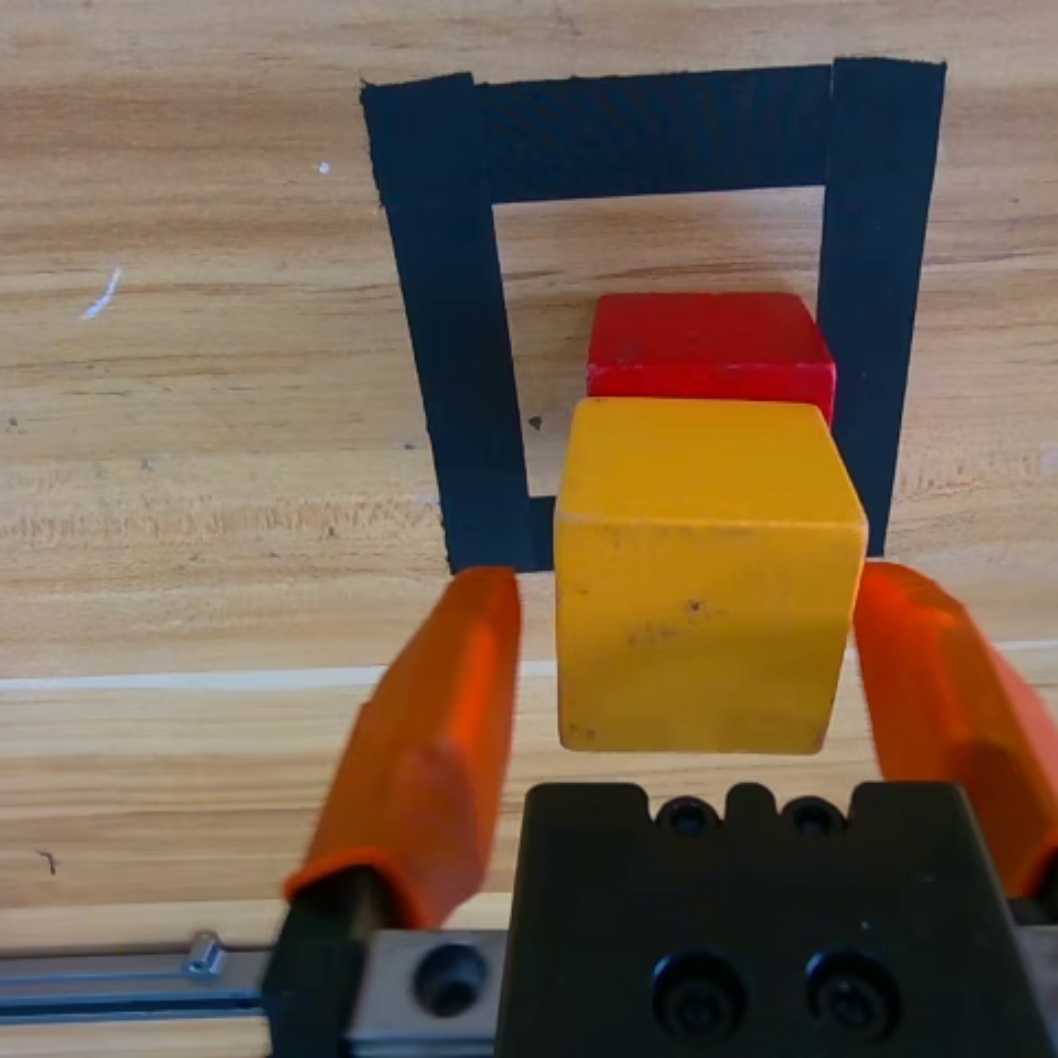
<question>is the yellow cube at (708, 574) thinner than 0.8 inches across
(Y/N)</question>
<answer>N</answer>
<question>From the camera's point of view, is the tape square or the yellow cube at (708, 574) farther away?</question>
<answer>tape square</answer>
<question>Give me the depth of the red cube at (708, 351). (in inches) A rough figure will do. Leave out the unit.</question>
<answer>5</answer>
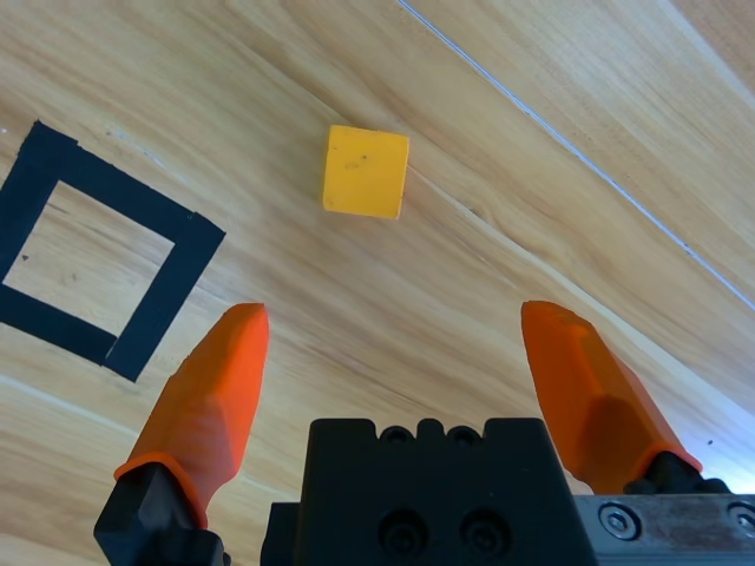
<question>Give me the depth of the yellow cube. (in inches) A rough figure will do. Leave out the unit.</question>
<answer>9</answer>
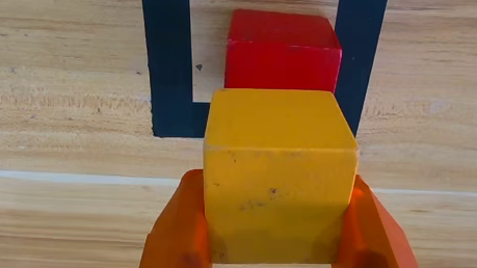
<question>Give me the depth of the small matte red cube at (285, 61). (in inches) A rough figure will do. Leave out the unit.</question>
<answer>6</answer>
